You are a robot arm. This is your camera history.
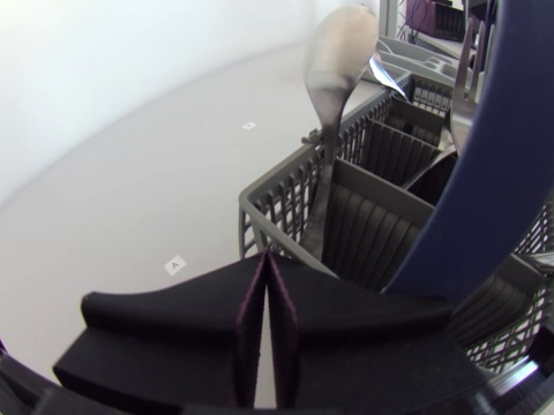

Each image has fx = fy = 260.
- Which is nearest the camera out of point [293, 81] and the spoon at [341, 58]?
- the spoon at [341, 58]
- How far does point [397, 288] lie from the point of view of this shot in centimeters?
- approximately 6.6 cm
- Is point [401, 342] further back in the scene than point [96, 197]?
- nope
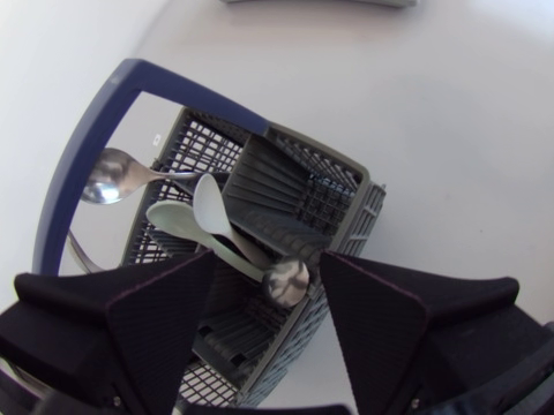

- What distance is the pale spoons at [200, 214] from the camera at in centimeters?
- approximately 13.5 cm
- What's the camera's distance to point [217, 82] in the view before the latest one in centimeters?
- approximately 51.5 cm
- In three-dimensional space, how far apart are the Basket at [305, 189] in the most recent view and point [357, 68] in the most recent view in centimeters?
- approximately 14.7 cm
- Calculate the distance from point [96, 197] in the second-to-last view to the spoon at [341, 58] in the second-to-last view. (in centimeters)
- approximately 32.8 cm
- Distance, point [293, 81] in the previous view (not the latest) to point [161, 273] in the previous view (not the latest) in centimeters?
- approximately 44.5 cm
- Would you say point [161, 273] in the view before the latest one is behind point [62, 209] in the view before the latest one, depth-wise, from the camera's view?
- nope
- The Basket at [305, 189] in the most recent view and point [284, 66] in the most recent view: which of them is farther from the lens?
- point [284, 66] in the most recent view
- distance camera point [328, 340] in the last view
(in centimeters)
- approximately 22.9 cm
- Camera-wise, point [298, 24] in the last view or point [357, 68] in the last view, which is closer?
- point [357, 68] in the last view
